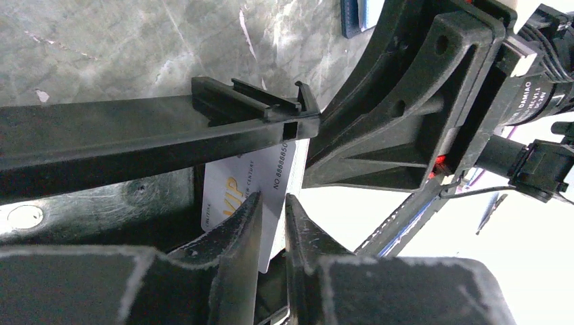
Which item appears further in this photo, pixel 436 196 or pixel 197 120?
pixel 436 196

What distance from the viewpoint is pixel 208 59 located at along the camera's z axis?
159 mm

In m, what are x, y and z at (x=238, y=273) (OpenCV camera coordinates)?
(-0.012, 0.027, 0.073)

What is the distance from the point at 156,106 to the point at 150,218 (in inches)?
2.97

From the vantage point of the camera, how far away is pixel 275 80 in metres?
0.192

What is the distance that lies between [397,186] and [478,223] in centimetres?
87.3

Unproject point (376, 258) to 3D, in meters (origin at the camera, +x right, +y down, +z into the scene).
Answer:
(0.010, 0.011, 0.034)

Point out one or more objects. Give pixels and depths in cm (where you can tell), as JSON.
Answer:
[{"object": "dark blue card holder", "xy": [356, 13], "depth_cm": 20.4}, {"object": "pale whitish credit card", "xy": [237, 191], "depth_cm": 15.9}, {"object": "tilted black bin", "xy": [135, 135]}]

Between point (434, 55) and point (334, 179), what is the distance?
0.294 feet

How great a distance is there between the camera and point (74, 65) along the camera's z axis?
12.4cm

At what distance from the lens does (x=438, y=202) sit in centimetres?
51.7

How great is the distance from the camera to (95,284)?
32 mm

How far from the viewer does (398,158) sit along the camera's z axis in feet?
0.553

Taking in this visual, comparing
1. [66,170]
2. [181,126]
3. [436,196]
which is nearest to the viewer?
[66,170]

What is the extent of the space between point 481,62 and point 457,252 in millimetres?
902

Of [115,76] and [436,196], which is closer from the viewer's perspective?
[115,76]

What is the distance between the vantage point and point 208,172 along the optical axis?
0.172 meters

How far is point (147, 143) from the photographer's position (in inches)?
3.58
